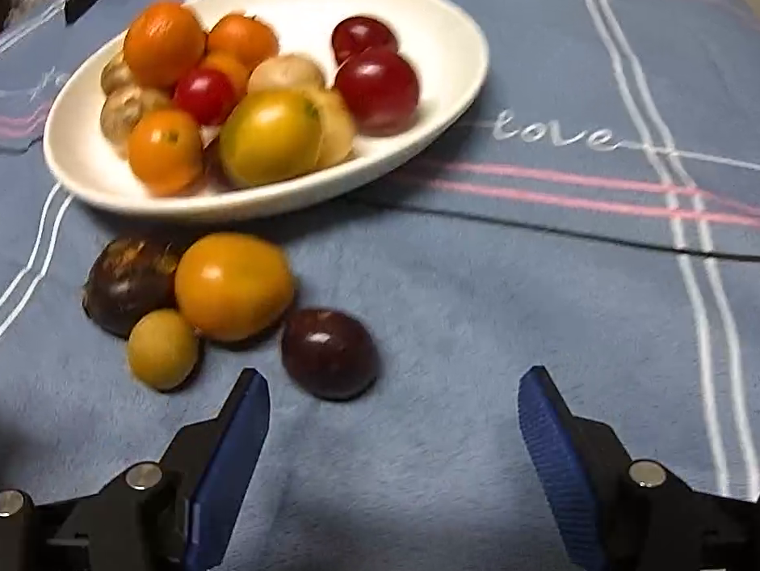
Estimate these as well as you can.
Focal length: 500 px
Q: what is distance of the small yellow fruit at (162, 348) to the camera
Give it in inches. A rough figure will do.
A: 6 inches
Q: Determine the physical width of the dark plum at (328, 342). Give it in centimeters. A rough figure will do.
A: 3 centimeters
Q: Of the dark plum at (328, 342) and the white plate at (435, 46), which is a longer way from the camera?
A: The white plate
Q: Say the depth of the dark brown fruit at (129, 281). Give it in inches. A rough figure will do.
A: 6 inches
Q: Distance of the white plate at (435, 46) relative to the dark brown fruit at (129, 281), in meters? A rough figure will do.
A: 0.21 meters
